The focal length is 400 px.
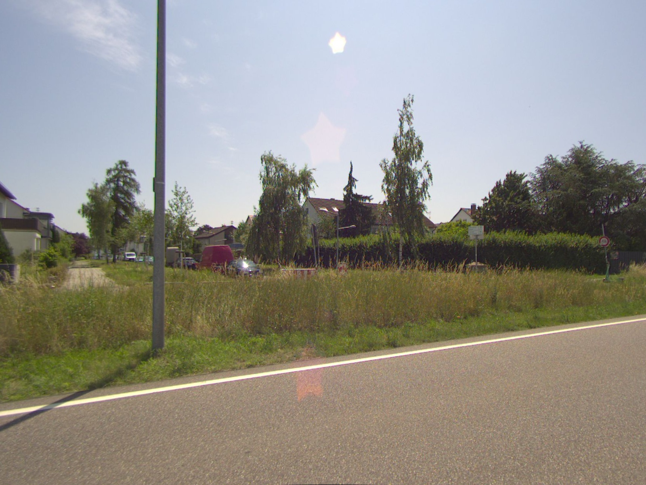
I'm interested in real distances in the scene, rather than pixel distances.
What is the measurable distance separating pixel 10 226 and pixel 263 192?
69.5ft

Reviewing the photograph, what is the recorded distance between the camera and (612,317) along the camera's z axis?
8804mm

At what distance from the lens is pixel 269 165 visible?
4233 cm

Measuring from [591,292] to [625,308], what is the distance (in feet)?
4.64

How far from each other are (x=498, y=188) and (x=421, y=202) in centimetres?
2291

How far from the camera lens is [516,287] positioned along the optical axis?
34.1 ft

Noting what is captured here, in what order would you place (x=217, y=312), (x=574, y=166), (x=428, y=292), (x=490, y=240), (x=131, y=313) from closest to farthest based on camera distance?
(x=131, y=313) → (x=217, y=312) → (x=428, y=292) → (x=490, y=240) → (x=574, y=166)

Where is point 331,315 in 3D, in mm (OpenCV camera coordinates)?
(160, 1311, 7397)

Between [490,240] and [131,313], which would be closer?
[131,313]

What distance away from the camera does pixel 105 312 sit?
619 cm

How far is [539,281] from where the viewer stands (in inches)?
428

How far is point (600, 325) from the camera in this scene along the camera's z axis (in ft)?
25.8

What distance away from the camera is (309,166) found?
4218cm

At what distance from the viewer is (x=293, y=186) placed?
134ft

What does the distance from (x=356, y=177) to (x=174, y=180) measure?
26.8 metres

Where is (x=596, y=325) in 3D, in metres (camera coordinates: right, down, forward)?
(5.57, 1.61, 7.93)

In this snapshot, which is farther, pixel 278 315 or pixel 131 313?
pixel 278 315

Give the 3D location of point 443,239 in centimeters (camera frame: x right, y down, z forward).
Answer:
(950, -24, 3116)

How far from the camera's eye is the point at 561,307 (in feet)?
29.8

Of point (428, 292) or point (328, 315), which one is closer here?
point (328, 315)

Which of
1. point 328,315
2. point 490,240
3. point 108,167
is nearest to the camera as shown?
point 328,315

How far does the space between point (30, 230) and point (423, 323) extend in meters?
36.1

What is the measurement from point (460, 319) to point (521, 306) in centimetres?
253
